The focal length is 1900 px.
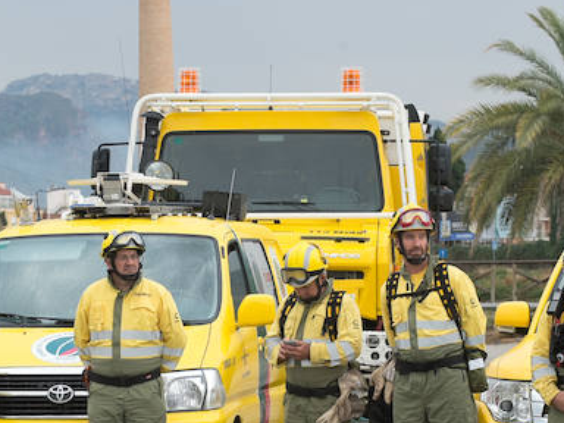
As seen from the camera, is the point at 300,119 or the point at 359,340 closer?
the point at 359,340

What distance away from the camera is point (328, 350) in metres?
10.6

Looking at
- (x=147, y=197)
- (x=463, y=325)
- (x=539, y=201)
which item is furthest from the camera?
(x=539, y=201)

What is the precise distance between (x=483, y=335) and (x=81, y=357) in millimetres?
2269

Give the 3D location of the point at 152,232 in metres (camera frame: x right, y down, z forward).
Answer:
(-0.83, 0.14, 12.07)

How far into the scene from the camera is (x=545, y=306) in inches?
410

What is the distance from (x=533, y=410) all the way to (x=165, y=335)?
2102 millimetres

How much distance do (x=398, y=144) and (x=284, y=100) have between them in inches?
43.2

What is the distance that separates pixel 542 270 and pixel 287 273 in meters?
36.1

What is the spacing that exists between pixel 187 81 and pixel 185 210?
4.00 meters

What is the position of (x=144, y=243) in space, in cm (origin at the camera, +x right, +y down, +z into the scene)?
(-85, 19, 1166)

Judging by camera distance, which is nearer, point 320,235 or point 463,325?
point 463,325

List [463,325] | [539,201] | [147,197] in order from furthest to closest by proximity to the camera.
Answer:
[539,201], [147,197], [463,325]

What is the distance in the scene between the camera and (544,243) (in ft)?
180

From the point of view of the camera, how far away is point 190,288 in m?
11.7

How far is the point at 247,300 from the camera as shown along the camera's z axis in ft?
36.7

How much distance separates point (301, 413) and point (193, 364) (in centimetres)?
70

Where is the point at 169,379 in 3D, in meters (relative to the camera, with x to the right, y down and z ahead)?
(-0.65, 0.97, 10.89)

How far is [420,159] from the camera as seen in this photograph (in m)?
16.6

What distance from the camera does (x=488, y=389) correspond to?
10.5m

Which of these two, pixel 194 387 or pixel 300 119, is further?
pixel 300 119

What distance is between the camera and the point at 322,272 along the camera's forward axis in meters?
11.0

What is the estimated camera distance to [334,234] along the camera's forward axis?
15042 mm
